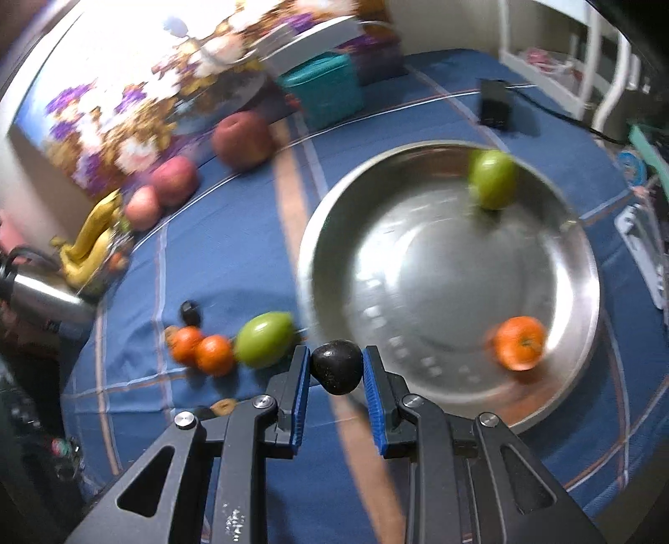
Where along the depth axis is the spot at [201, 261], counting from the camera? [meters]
0.270m.
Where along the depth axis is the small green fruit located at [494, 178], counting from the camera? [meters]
0.156m.
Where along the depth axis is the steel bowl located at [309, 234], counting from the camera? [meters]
0.196m.
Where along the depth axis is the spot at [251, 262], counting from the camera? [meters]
0.243m.
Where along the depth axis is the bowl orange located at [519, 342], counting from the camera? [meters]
0.131m.
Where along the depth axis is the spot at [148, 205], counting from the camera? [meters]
0.310m.
